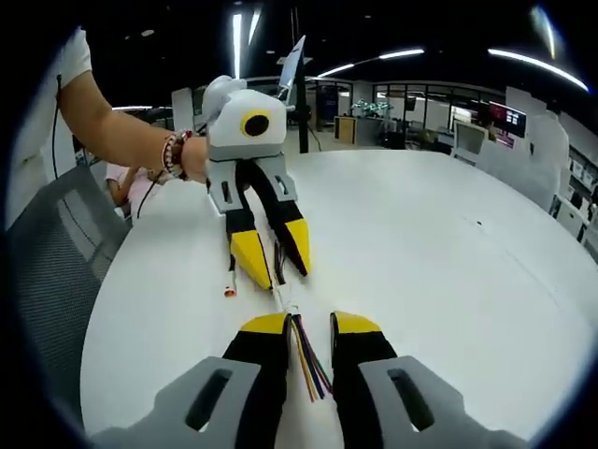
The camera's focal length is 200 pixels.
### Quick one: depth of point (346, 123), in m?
4.435

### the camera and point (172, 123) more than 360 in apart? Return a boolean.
false

